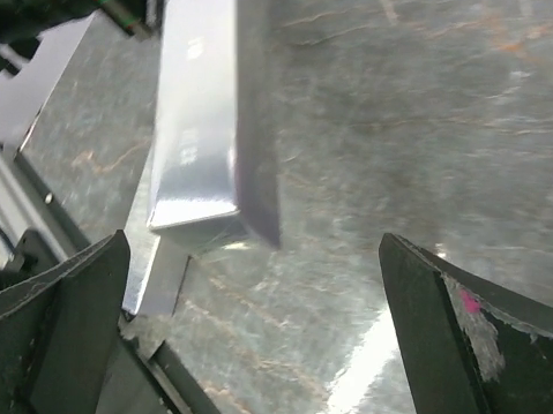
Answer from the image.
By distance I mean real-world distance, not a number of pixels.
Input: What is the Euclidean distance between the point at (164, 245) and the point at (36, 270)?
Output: 20.7 cm
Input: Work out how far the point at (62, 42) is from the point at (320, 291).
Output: 48.5 cm
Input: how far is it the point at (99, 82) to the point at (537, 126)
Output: 43.8 cm
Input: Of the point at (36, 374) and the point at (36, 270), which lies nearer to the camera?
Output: the point at (36, 374)
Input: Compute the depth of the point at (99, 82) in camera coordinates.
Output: 50.1 cm
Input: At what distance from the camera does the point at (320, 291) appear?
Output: 29.4 cm
